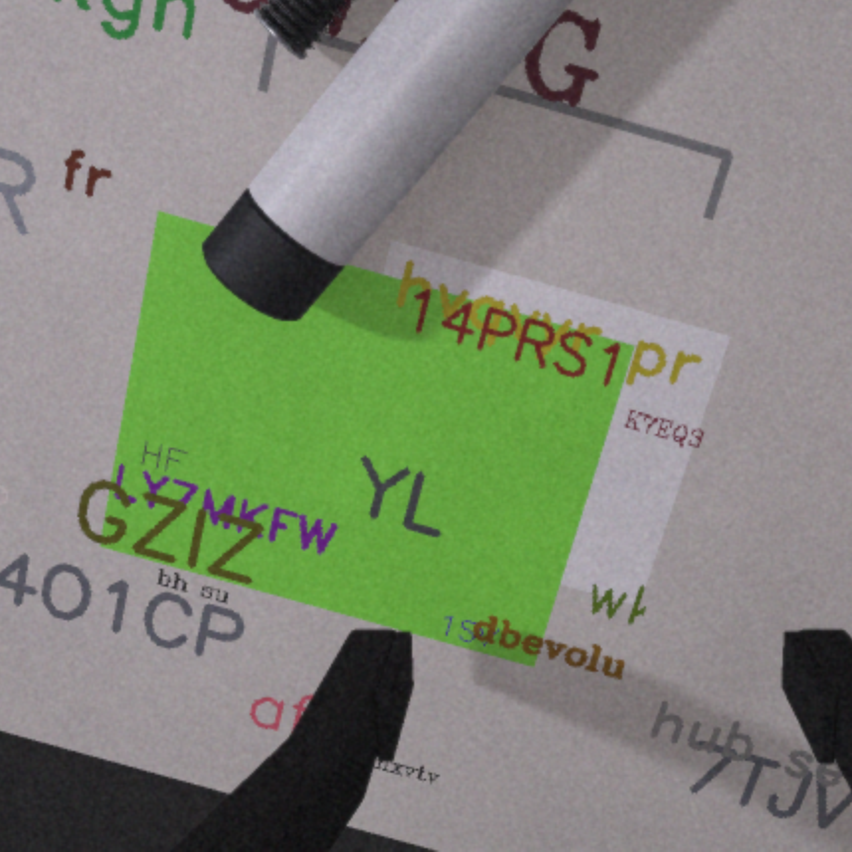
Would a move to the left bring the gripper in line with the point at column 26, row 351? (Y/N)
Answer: Y.
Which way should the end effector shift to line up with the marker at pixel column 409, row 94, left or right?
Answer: Left.
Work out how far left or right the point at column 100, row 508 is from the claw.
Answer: 0.09 m to the left.
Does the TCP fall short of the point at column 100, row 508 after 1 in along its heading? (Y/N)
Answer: N.
